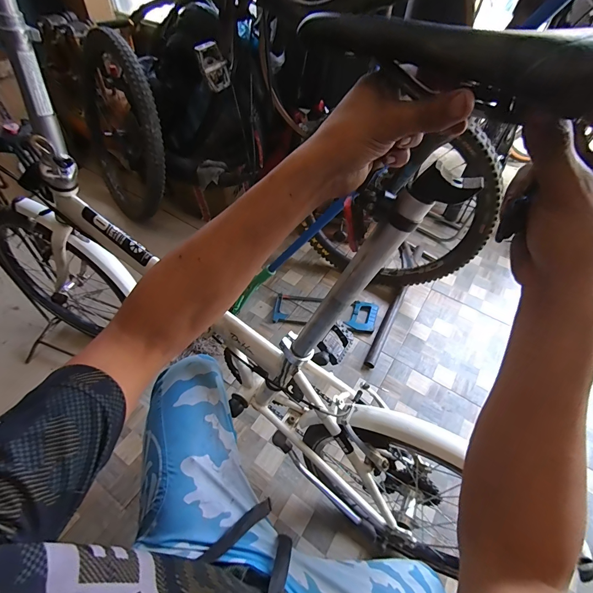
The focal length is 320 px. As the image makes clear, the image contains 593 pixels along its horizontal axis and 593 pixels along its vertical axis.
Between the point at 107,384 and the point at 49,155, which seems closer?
the point at 107,384

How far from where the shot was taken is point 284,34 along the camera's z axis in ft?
3.513

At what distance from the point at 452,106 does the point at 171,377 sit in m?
0.598

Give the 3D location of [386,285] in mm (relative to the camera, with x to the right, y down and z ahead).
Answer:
(355, -45, 1269)

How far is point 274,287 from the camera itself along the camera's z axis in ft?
4.161

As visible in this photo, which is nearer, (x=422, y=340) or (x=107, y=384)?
(x=107, y=384)

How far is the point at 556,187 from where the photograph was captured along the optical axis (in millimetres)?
214

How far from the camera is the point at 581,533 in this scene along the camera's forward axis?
23.7cm

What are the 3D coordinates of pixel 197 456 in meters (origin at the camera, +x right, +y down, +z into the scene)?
(-0.163, 0.263, 0.530)

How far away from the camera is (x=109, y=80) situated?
1.363 metres

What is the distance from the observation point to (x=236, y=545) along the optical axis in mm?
500

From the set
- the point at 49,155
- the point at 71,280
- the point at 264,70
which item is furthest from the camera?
the point at 264,70

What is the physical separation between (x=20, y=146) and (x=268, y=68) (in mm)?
826

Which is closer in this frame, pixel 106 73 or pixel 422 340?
pixel 422 340

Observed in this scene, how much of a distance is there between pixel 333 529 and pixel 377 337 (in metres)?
0.583

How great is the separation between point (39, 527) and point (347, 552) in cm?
77.7

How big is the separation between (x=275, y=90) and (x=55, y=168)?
0.856 meters

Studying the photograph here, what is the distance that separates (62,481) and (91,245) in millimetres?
662

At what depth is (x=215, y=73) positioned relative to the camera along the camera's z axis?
0.828 metres

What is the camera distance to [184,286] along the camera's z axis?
29.5 cm

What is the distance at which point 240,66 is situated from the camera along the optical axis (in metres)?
1.075

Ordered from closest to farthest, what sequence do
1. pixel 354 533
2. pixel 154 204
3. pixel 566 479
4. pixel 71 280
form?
pixel 566 479
pixel 354 533
pixel 71 280
pixel 154 204

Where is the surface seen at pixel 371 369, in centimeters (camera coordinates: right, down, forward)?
(24.9, 24.2, 106.7)
